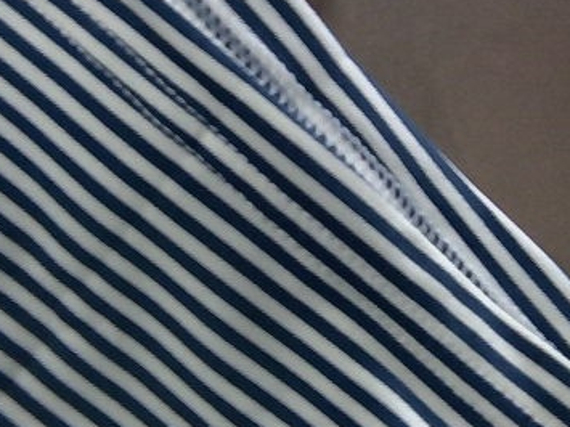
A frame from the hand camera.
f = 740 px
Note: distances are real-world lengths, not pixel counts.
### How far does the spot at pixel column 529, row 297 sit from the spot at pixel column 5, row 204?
approximately 112 mm

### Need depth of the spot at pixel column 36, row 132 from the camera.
approximately 157 mm

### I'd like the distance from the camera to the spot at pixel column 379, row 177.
approximately 158 mm

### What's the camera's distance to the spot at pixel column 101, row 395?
approximately 155 mm

